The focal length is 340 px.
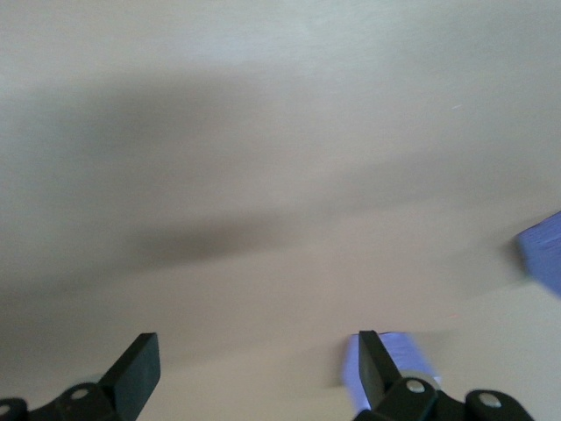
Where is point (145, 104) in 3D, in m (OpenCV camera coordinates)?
(-0.095, -0.075, 0.235)

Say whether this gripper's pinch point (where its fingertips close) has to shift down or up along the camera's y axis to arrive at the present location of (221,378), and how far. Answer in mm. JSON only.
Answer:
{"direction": "down", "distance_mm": 110}

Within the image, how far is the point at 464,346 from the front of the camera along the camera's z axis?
37.2cm

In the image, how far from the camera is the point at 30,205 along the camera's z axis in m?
0.252

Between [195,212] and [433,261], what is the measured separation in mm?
224

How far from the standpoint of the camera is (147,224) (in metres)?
0.270

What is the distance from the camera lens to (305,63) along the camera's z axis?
238mm

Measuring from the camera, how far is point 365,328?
1.124 feet

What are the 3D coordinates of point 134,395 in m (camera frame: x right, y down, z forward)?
(-0.054, 0.067, 0.123)

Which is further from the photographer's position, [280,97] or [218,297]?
[218,297]

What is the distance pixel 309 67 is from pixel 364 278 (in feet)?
0.626

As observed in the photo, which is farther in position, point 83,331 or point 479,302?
point 479,302

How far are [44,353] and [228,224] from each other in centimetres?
21.0

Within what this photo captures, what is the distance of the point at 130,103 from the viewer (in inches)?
9.20

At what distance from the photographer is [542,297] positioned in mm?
358

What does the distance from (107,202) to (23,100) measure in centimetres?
8.5

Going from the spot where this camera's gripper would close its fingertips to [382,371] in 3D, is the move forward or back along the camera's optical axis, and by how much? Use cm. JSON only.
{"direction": "back", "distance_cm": 4.9}

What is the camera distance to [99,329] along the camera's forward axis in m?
0.303

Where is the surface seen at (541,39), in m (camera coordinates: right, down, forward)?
(0.193, -0.129, 0.251)

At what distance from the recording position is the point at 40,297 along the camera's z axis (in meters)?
0.283

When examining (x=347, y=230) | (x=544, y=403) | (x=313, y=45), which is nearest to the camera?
(x=313, y=45)

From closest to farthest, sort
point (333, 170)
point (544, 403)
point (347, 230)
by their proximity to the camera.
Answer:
point (333, 170) < point (347, 230) < point (544, 403)

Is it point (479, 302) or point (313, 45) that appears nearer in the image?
point (313, 45)

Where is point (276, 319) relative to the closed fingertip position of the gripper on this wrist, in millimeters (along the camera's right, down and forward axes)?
(5, 43, 160)

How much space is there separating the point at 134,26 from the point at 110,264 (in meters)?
0.181

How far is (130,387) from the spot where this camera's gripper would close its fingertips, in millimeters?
62

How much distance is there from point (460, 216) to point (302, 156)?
0.157 metres
